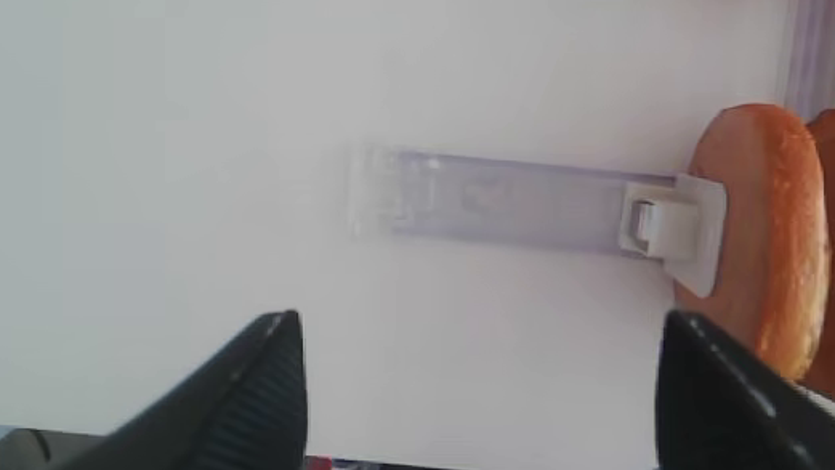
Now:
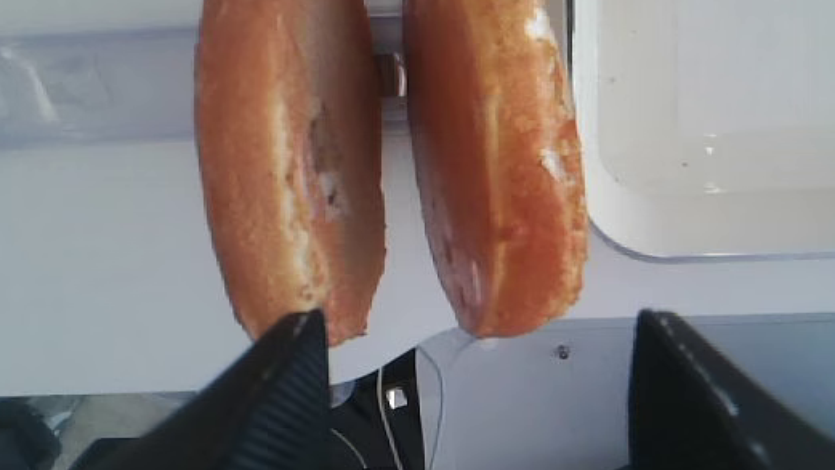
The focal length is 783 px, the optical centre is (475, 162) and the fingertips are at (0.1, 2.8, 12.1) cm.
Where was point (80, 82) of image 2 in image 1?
[489, 196]
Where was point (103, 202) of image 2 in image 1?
[482, 291]
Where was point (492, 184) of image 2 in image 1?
out of view
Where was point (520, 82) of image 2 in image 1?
out of view
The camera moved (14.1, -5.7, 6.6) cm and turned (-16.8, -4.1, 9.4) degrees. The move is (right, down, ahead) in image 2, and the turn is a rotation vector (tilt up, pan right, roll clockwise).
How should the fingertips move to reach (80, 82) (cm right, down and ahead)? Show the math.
Match in image 1: (489, 196)
Lens distortion: small
Corrected for the turn = (489, 196) rotated by (16.8, 4.1, -9.4) degrees = (533, -45)
Disparity in x = 533 - 80 = 453 px
Pixels from centre = 533 - 475 = 58 px
Depth = (focal length · move right - pixels from centre · move ahead) / disparity = (783 · 14.1 - 58 · 6.6) / 453 = (11040.3 - 382.8) / 453 = 10657.5 / 453 = 23.5 cm
Right of the camera = (x - centre x) · depth / focal length = (80 - 475) · 23.5 / 783 = -11.9 cm
Down from the camera = (y - centre y) · depth / focal length = (82 - 162) · 23.5 / 783 = -2.4 cm
Offset = (right, down, depth) - fingertips = (-11.9, -2.4, 23.5) - (0.1, 2.8, 12.1) = (-12.0, -5.2, 11.4) cm
Between the fingers? no
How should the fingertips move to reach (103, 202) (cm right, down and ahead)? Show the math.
Match in image 1: (482, 291)
Lens distortion: small
Corrected for the turn = (482, 291) rotated by (16.8, 4.1, -9.4) degrees = (540, 53)
Disparity in x = 540 - 103 = 437 px
Pixels from centre = 540 - 475 = 65 px
Depth = (focal length · move right - pixels from centre · move ahead) / disparity = (783 · 14.1 - 65 · 6.6) / 437 = (11040.3 - 429) / 437 = 10611.3 / 437 = 24.3 cm
Right of the camera ≈ -11.4 cm
Down from the camera ≈ 1.2 cm
Offset = (right, down, depth) - fingertips = (-11.4, 1.2, 24.3) - (0.1, 2.8, 12.1) = (-11.5, -1.6, 12.2) cm
Between the fingers? no
